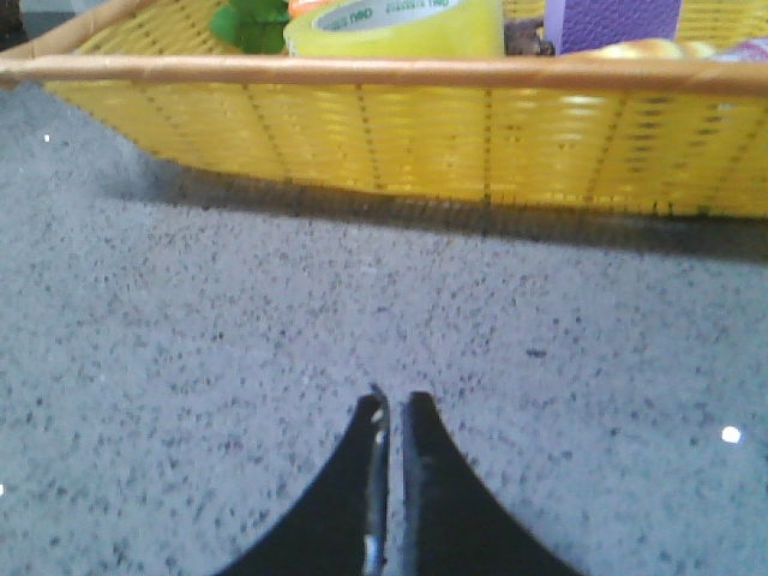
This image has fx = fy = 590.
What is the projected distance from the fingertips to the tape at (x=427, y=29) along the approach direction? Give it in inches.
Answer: Looks like 7.5 inches.
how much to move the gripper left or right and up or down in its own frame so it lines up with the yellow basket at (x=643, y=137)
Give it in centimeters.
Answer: It's 8.8 centimeters to the right and 4.4 centimeters up.
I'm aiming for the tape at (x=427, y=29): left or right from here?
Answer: Right, as far as I can tell.
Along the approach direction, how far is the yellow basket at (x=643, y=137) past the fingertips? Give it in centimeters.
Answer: 10.6 centimeters ahead.
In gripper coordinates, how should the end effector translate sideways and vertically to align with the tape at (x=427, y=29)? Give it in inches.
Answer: To center the tape at (x=427, y=29) on the tool axis, the gripper moves 0.8 inches to the right and 3.2 inches up.
